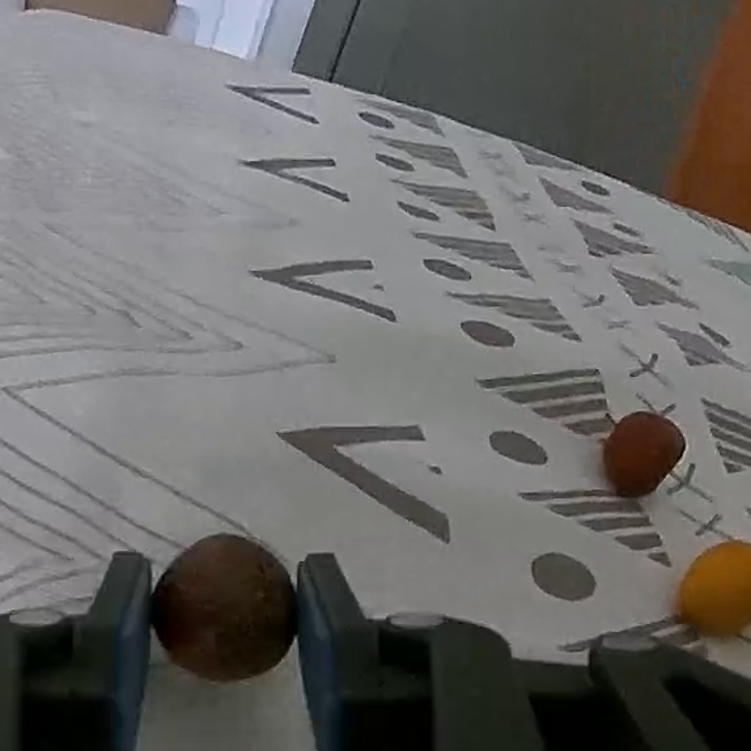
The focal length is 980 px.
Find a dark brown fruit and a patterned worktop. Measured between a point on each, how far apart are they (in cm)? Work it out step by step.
Dark brown fruit: pixel (224, 606), depth ≈ 13.7 cm
Patterned worktop: pixel (5, 312), depth ≈ 24.2 cm
Gap across the image ≈ 7.3 cm
Depth gap = 24.2 - 13.7 = 10.5 cm
Straight-line distance = √(gap across the image² + depth gap²) = √(7.3² + 10.5²) = 12.8 cm
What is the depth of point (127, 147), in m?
0.352
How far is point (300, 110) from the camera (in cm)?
44.2
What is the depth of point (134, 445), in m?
0.216
